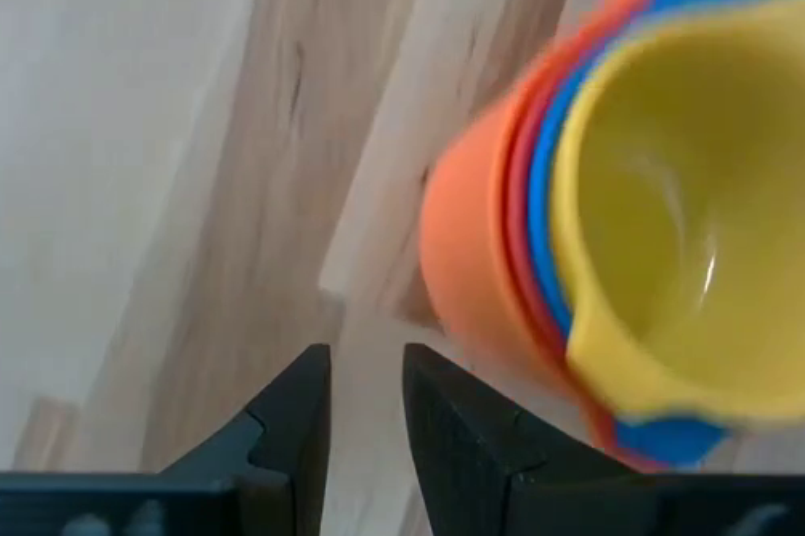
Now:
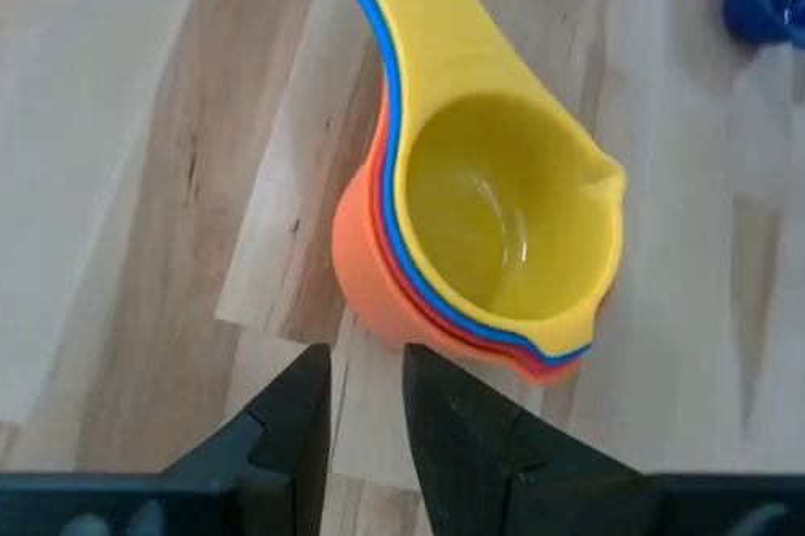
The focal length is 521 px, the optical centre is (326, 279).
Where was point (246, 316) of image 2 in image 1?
[355, 287]
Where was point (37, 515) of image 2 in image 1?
on the gripper
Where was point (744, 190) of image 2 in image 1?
out of view
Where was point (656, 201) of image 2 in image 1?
out of view
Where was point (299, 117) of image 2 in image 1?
[436, 29]
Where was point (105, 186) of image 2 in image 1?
[187, 108]
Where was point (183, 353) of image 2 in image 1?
[276, 329]
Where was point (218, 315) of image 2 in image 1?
[322, 282]
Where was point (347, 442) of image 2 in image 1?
hidden
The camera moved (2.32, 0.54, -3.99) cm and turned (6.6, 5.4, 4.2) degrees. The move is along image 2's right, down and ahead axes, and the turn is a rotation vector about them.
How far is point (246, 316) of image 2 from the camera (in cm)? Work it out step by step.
In image 1: (355, 287)
Lens distortion: small
Corrected for the turn = (355, 287) rotated by (-6.6, -5.4, -4.2) degrees = (309, 347)
Parallax in x = 309 - 246 = 63 px
Pixels from centre = 309 - 326 = -17 px
Depth = (focal length * move right - pixels from centre * move ahead) / parallax = (521 * 2.32 - (-17) * (-3.99)) / 63 = (1208.72 - 67.83) / 63 = 1140.89 / 63 = 18.1 cm
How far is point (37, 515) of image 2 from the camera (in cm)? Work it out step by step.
In image 1: it moves with the camera, so can't triangulate
Depth by eye ~ 3.6 cm
